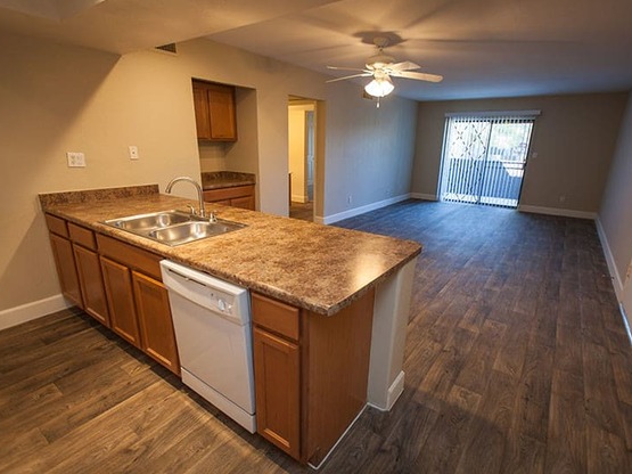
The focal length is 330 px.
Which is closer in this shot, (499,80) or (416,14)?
(416,14)

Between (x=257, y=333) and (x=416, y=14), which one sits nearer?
(x=257, y=333)

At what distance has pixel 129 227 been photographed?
2166 millimetres

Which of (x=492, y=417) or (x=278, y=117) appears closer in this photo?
(x=492, y=417)

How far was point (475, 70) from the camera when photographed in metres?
4.26

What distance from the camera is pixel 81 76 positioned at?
249cm

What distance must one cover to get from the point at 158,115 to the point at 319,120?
8.83 ft

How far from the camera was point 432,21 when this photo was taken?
2630 millimetres

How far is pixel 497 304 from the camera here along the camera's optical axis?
113 inches

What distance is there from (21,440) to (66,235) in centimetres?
133

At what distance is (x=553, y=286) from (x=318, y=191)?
11.4 ft

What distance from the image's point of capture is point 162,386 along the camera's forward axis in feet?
6.22

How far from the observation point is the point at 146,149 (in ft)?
9.78

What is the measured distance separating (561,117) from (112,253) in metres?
7.75

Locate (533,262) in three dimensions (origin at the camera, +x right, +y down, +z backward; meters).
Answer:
(2.68, 0.32, -3.92)

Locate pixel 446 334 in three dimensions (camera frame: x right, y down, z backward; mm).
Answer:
(990, 734, -2421)

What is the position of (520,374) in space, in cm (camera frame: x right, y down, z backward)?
(128, 86, -200)

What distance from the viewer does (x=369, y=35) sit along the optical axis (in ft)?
9.95

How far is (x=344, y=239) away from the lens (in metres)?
1.73

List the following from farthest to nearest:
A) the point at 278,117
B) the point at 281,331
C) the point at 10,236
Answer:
the point at 278,117 > the point at 10,236 > the point at 281,331

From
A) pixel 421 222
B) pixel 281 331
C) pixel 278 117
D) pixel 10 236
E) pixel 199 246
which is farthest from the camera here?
pixel 421 222

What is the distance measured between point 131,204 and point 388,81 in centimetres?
259

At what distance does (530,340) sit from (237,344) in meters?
2.16
